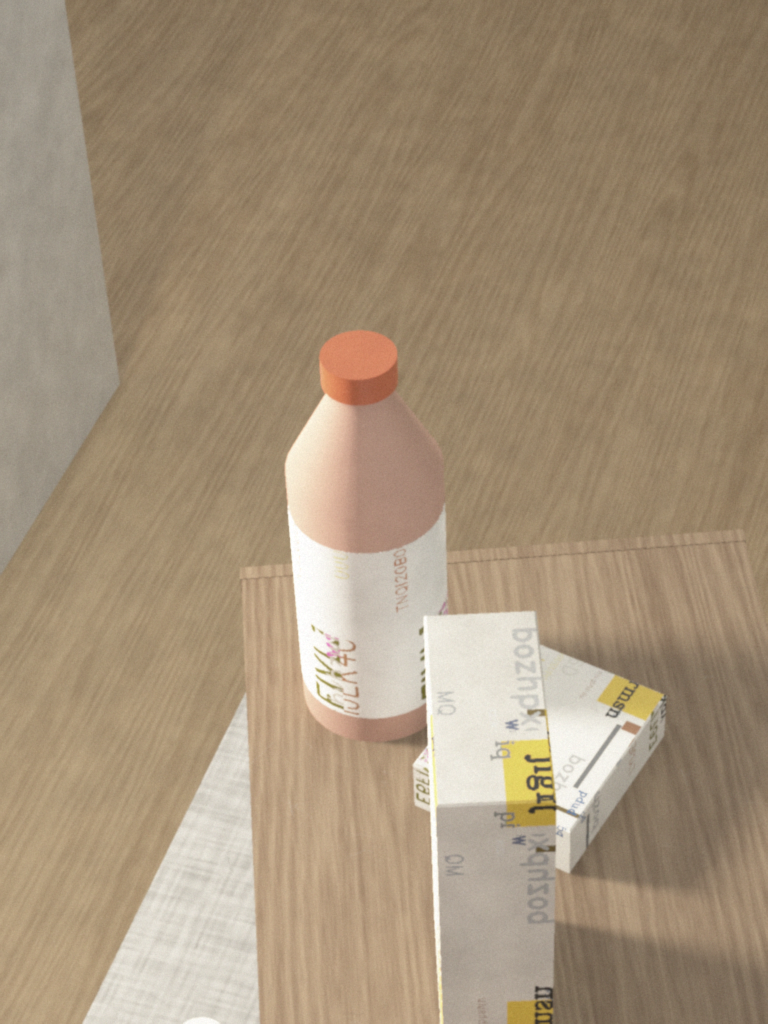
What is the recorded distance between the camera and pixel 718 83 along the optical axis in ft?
13.129

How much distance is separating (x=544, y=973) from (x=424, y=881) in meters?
0.141

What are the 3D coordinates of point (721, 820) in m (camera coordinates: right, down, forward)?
(0.139, 0.127, 0.998)

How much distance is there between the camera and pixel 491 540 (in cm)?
321.8

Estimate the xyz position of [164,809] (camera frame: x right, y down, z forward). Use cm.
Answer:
(-26.3, 35.7, 289.7)

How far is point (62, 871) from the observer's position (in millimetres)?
2833

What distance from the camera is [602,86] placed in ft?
13.148

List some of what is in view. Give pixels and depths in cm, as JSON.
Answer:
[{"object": "bottle", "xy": [366, 545], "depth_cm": 95.7}]

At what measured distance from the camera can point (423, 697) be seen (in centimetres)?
102.9

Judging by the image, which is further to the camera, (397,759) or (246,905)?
(246,905)

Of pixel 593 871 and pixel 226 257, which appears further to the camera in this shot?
pixel 226 257

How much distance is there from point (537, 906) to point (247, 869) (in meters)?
0.852

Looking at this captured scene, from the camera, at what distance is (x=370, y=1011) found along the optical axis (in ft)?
3.067

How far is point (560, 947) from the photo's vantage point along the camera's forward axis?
954 mm

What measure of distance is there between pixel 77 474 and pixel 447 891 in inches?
101.46

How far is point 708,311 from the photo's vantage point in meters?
3.559

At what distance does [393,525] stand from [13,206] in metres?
2.155

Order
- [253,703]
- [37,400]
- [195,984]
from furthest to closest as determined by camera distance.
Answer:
1. [37,400]
2. [195,984]
3. [253,703]
